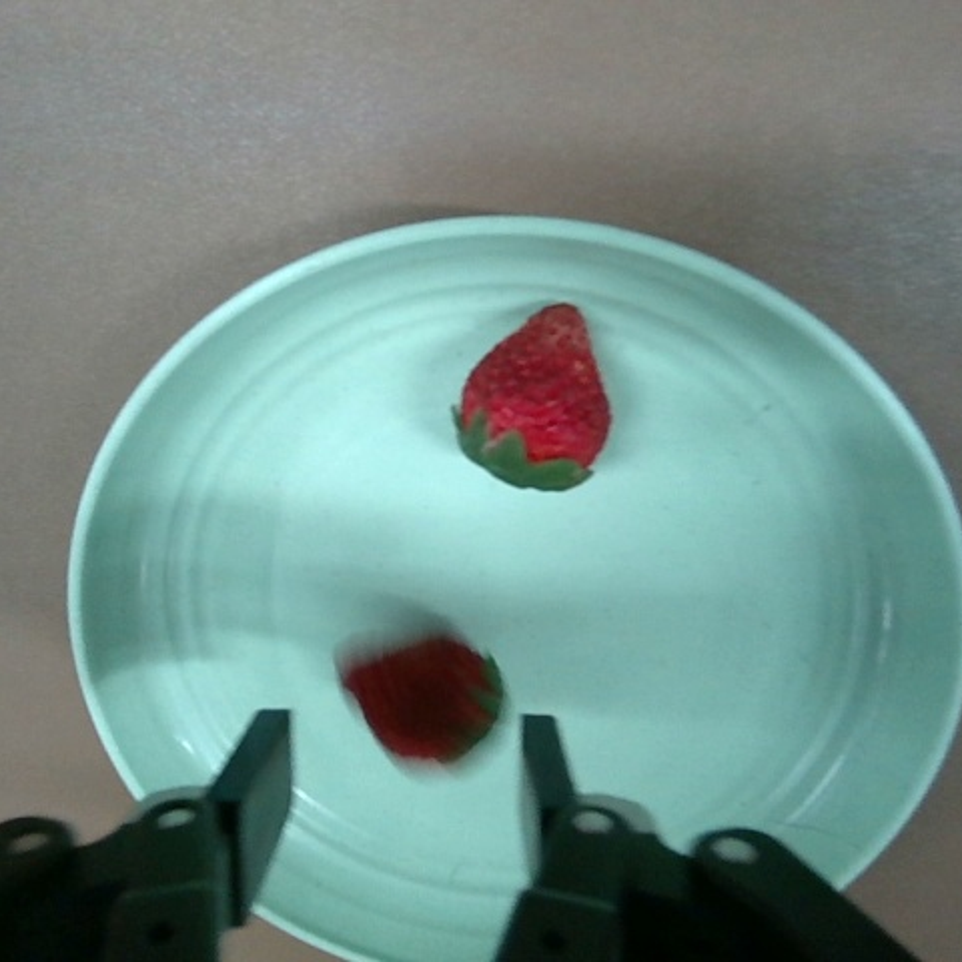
Which side would I find the plate at (768,602) on relative to my fingers, left or right?
right
How far is the plate at (768,602) from where the picture was taken?
around 7.2 inches
how about the plate at (768,602), up or down from the gripper's centerline in the gripper cam?
up
